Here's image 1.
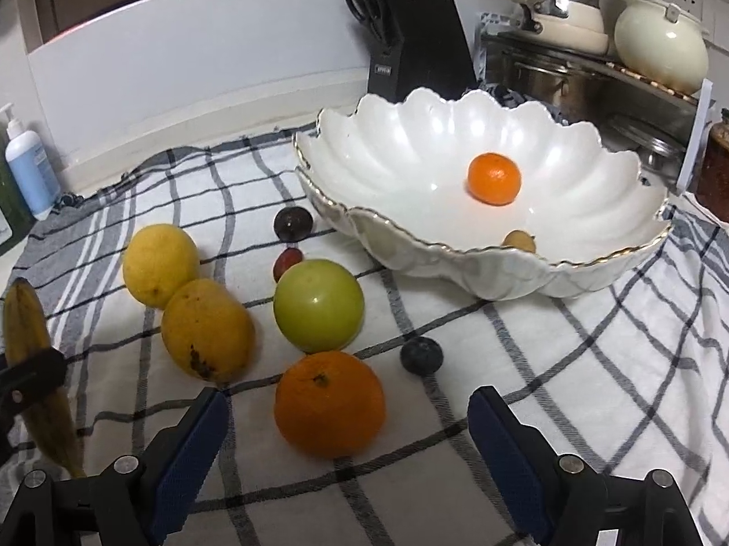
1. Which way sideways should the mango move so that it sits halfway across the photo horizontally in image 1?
right
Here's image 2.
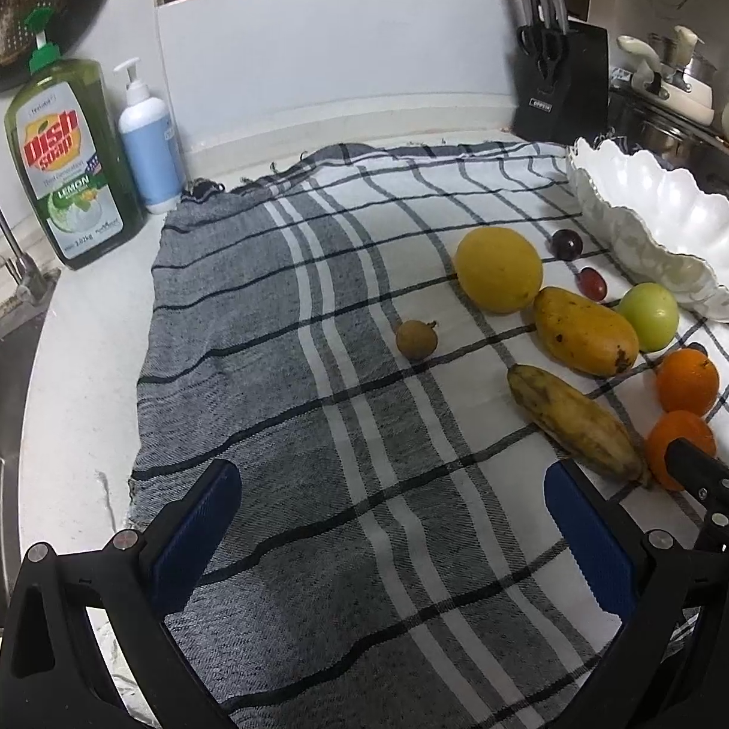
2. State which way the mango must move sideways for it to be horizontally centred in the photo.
left
